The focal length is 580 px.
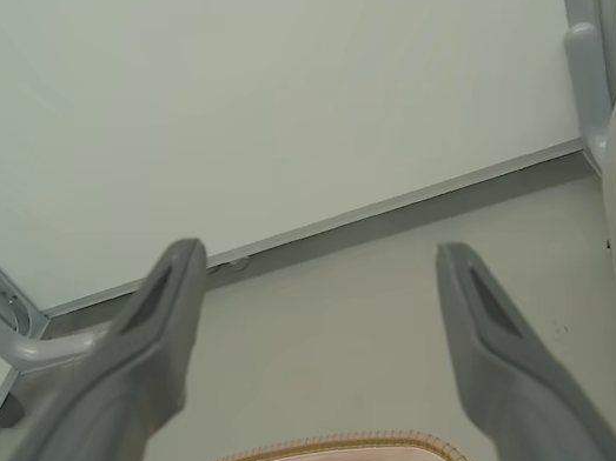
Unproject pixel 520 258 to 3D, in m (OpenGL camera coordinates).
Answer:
(0.277, -0.036, -0.761)

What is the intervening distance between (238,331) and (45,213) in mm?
354

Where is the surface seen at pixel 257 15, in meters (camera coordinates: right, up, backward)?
(-0.062, 0.264, -0.699)

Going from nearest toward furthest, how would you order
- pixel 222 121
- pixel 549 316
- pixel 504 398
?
pixel 504 398 < pixel 549 316 < pixel 222 121

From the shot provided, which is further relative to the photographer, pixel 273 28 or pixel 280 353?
pixel 280 353

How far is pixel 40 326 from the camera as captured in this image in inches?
40.27

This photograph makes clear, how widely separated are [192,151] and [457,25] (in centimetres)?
39.2

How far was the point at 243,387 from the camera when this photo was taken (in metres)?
0.801

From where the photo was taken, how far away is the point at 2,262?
96.4cm

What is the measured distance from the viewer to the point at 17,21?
28.16 inches

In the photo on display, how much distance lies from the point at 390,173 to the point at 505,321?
0.745m

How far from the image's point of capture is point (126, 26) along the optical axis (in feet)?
2.342

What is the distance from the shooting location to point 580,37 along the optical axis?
68.2 centimetres

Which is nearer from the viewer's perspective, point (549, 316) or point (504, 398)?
point (504, 398)

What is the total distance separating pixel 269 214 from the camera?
0.879m

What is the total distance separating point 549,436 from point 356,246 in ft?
2.811

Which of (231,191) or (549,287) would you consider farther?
(231,191)

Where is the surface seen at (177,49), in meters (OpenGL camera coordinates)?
(-0.167, 0.232, -0.730)

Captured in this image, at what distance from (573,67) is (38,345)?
2.833 ft

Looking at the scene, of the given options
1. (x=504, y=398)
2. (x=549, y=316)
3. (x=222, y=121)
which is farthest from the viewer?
(x=222, y=121)

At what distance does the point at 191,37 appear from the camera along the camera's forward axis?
718mm

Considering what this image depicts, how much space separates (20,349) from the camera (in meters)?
0.893

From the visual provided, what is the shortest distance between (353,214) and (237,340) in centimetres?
26.0
